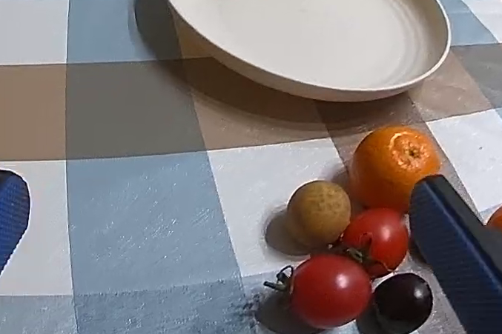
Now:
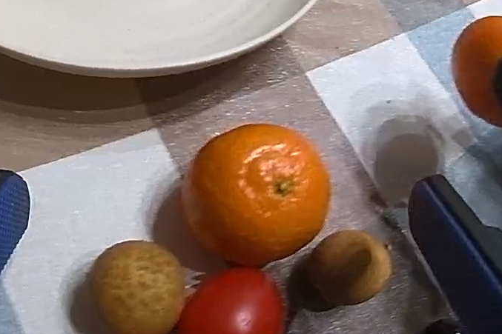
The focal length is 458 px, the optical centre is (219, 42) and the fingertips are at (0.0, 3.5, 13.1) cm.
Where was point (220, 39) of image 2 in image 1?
[371, 85]
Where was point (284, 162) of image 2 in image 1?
[415, 141]
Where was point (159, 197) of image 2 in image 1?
[330, 174]
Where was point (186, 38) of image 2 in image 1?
[350, 87]
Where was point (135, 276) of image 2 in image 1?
[325, 190]
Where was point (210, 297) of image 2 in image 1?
[365, 216]
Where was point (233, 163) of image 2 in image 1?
[385, 137]
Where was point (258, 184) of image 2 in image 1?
[399, 149]
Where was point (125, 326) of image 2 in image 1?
[313, 222]
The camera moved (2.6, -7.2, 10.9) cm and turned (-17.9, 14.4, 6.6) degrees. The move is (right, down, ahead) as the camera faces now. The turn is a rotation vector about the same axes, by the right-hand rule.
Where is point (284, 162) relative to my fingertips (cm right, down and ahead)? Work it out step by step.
Same point in image 1: (415, 141)
Lens distortion: large, but it mostly cancels out here
Corrected for the turn = (415, 141) rotated by (17.9, -14.4, -6.6) degrees = (289, -21)
Disparity in y = -21 − 162 = -183 px
Pixels from centre = -21 − 42 = -63 px
Depth = (focal length × move down − pixels from centre × move ahead) / disparity = (458 × (-7.2) − (-63) × 10.9) / (-183) = (-3297.6 − (-686.7)) / (-183) = -2610.9 / (-183) = 14.3 cm
Right of the camera ≈ 2.1 cm
Down from the camera ≈ 3.9 cm
From the fingertips = (right, down, depth) − fingertips = (2.1, 3.9, 14.3) − (0.0, 3.5, 13.1) = (2.1, 0.4, 1.2) cm
Would closing now pinch that exact spot? maybe
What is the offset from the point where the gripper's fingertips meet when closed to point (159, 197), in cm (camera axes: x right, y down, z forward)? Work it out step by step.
Same point in image 1: (330, 174)
Lens distortion: small
Corrected for the turn = (330, 174) rotated by (17.9, -14.4, -6.6) degrees = (216, 19)
Disparity in y = 19 − 197 = -178 px
Pixels from centre = 19 − 42 = -23 px
Depth = (focal length × move down − pixels from centre × move ahead) / disparity = (458 × (-7.2) − (-23) × 10.9) / (-178) = (-3297.6 − (-250.7)) / (-178) = -3046.9 / (-178) = 17.1 cm
Right of the camera ≈ -2.3 cm
Down from the camera ≈ 6.1 cm
From the fingertips = (right, down, depth) − fingertips = (-2.3, 6.1, 17.1) − (0.0, 3.5, 13.1) = (-2.3, 2.6, 4.0) cm
Would closing now pinch that exact spot? no
